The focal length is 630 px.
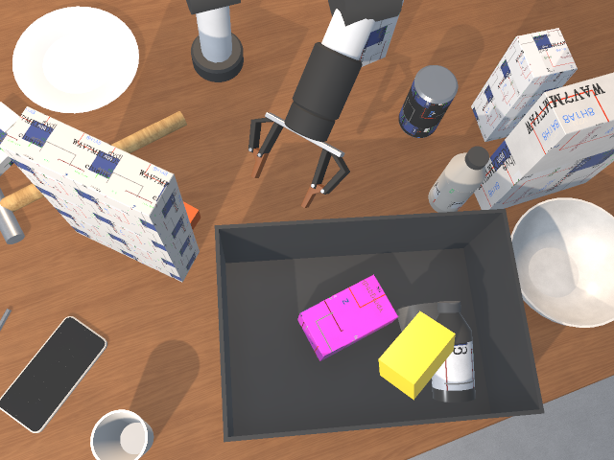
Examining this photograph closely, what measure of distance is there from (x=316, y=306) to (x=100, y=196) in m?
0.345

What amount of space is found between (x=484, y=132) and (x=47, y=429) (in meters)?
0.801

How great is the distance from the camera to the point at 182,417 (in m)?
0.883

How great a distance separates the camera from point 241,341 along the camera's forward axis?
918 millimetres

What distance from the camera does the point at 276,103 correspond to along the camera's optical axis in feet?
3.429

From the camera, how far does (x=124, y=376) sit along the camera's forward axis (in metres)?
0.894

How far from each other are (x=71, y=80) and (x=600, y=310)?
35.42 inches

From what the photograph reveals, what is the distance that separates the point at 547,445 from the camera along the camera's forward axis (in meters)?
1.709

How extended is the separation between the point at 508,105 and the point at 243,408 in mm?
591

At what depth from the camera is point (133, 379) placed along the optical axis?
0.894 m

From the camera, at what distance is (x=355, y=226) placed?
833 millimetres

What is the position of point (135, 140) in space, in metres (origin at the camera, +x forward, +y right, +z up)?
(0.980, -0.266, 0.139)

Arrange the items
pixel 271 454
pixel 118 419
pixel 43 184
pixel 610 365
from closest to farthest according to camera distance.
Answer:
pixel 43 184 < pixel 118 419 < pixel 271 454 < pixel 610 365

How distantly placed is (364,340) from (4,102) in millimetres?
683

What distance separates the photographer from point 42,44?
1039mm

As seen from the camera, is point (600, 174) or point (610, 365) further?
point (600, 174)

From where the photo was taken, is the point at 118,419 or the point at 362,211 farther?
the point at 362,211

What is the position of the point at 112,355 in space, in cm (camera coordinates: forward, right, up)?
(90.2, -27.8, -17.9)

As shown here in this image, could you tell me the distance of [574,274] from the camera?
985mm

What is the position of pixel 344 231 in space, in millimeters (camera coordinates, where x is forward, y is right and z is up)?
(849, 51, -2)

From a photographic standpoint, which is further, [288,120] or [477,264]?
[477,264]

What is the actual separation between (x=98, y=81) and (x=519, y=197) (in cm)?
69.9

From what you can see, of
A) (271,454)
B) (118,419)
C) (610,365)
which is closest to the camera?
(118,419)
